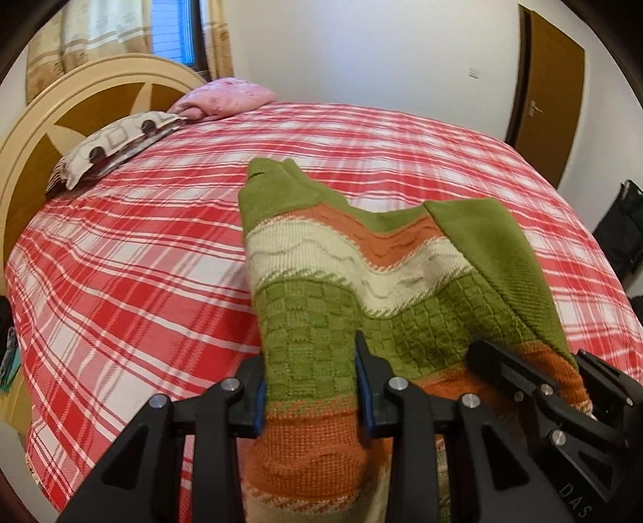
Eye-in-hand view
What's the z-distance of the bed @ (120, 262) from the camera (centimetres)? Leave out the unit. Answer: 28
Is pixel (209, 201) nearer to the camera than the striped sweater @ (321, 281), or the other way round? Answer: striped sweater @ (321, 281)
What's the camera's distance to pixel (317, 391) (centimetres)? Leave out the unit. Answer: 8
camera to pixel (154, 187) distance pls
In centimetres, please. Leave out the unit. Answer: 45
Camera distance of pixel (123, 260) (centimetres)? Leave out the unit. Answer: 28
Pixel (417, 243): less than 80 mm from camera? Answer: No
